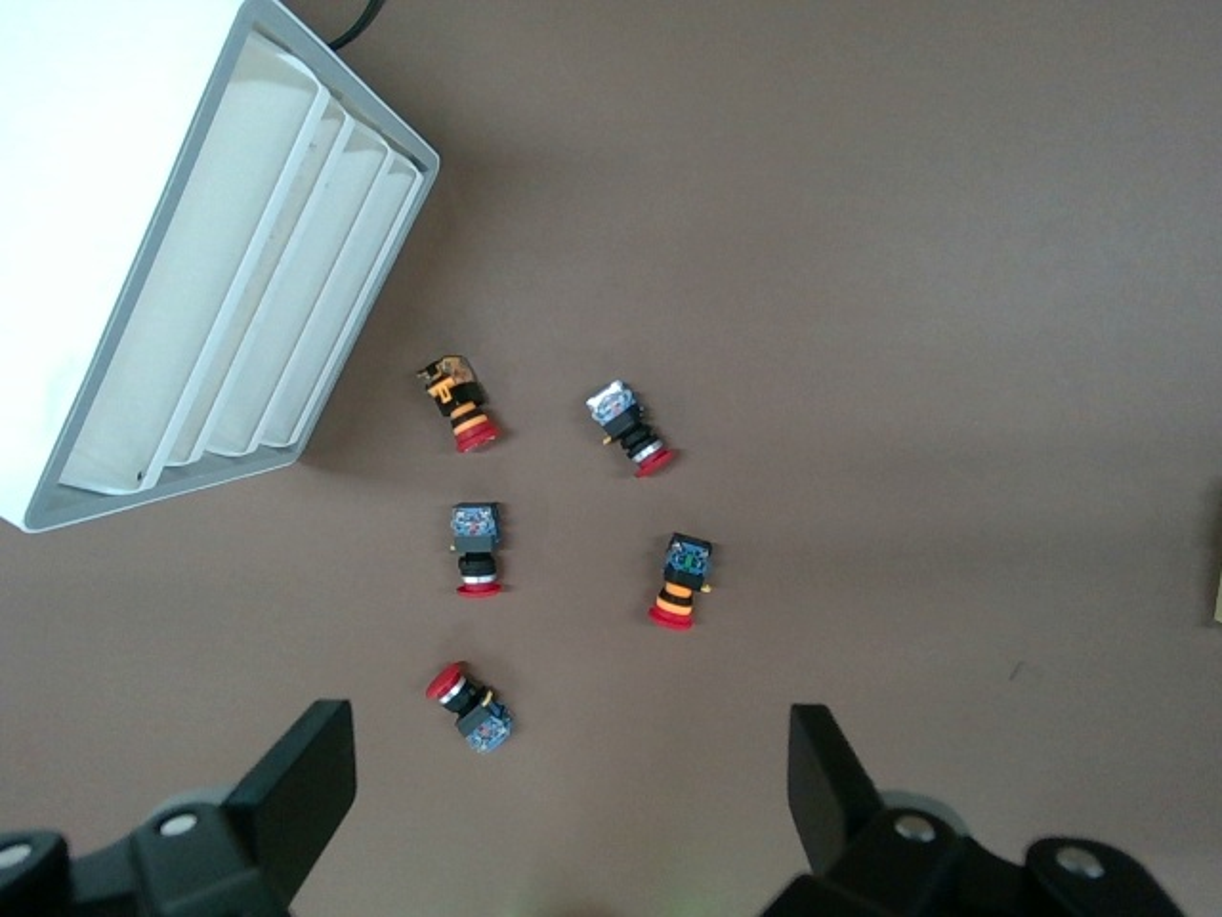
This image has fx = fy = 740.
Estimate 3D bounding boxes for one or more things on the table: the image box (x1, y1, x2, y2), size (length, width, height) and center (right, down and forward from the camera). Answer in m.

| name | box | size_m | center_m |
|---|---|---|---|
| small toy figure | [586, 380, 674, 478] | [0.079, 0.039, 0.027] | [0.015, -0.023, 0.611] |
| small toy figure | [418, 355, 500, 453] | [0.077, 0.036, 0.032] | [-0.122, -0.046, 0.614] |
| small toy figure | [451, 502, 502, 598] | [0.080, 0.039, 0.027] | [-0.113, 0.076, 0.631] |
| small toy figure | [426, 663, 514, 753] | [0.079, 0.039, 0.026] | [-0.123, 0.218, 0.650] |

